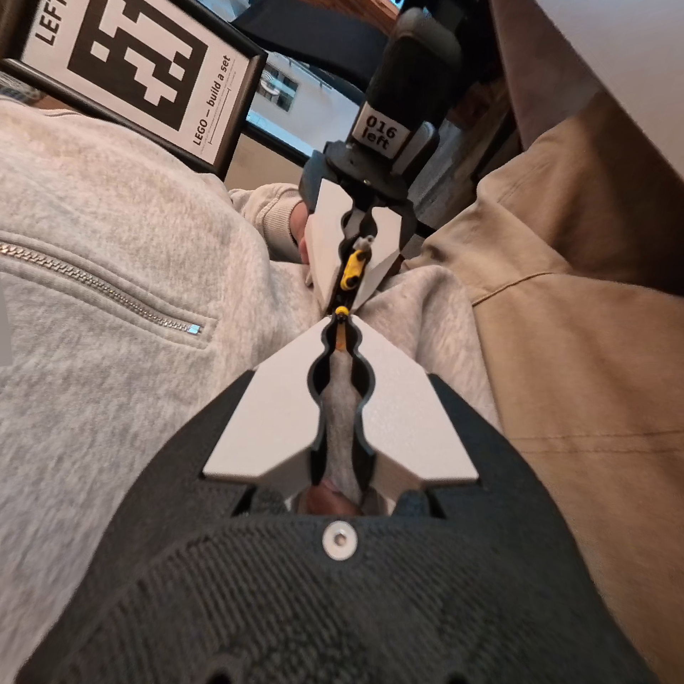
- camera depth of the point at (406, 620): 1.6 inches
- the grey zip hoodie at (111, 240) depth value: 6.4 inches
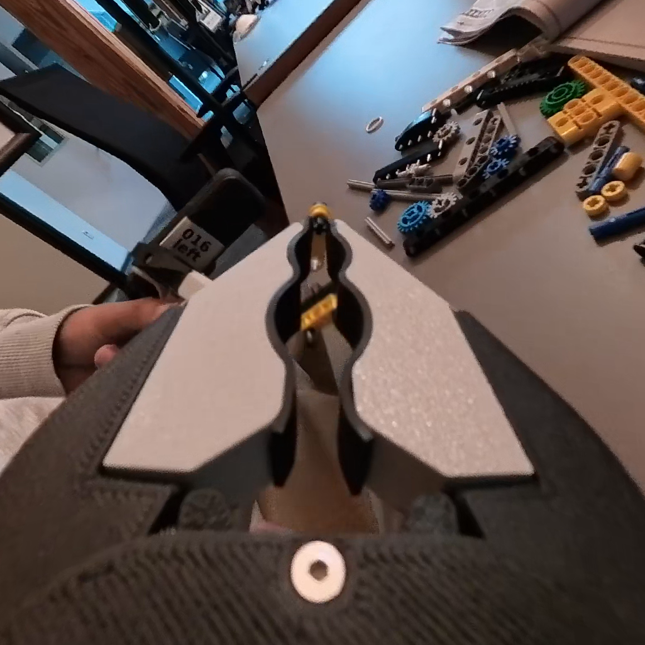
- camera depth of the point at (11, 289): 138.4 inches
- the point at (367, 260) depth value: 4.3 inches
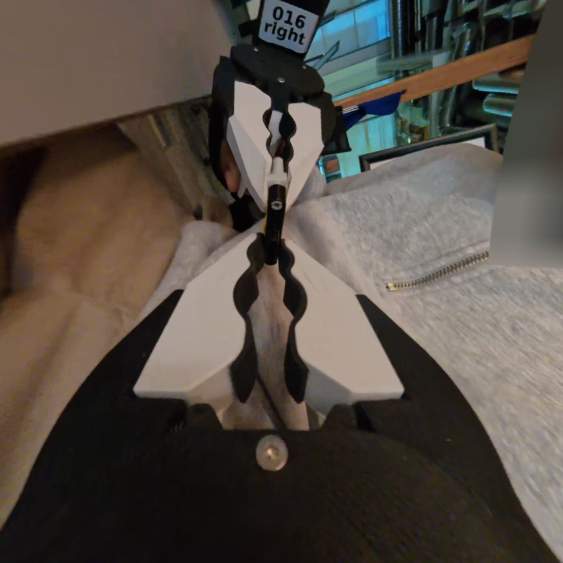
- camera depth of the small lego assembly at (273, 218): 4.9 inches
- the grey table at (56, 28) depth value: 4.1 inches
